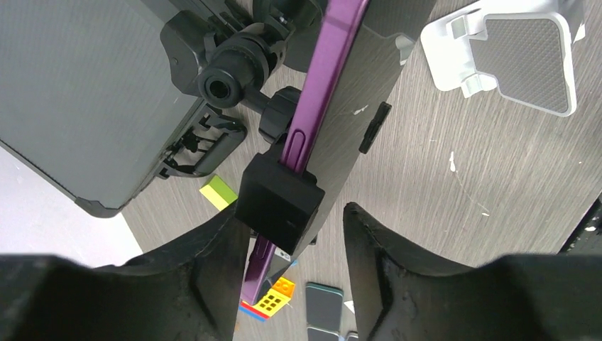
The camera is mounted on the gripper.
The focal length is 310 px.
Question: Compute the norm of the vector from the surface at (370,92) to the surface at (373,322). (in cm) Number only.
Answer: 7

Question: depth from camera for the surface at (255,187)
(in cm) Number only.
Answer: 9

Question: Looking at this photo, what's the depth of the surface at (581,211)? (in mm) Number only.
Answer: 341

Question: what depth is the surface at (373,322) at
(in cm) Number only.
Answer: 8

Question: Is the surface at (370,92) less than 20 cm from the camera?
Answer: Yes

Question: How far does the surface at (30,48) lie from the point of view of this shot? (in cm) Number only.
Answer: 28

